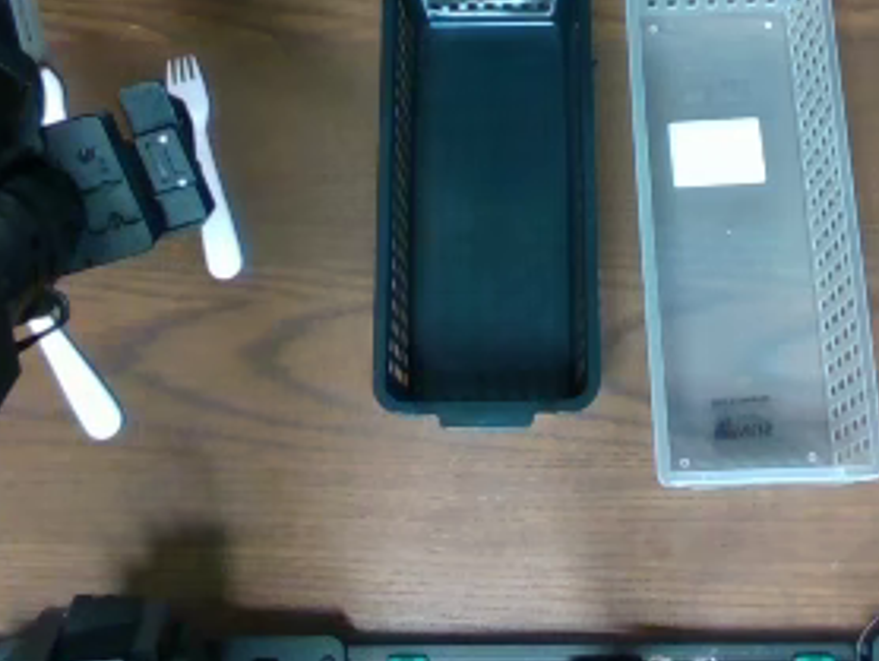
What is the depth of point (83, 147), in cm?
60.2
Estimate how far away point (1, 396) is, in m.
0.483
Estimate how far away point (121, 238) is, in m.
0.614
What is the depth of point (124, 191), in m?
0.607
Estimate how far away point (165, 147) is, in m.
0.621
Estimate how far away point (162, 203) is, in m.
0.630
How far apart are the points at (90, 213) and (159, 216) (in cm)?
3.1
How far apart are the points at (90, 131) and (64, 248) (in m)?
0.050
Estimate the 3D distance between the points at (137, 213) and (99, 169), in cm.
2.4
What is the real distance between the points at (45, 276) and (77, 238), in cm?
3.5
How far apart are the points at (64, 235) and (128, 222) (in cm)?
3.3
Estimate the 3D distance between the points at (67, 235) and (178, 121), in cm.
6.9
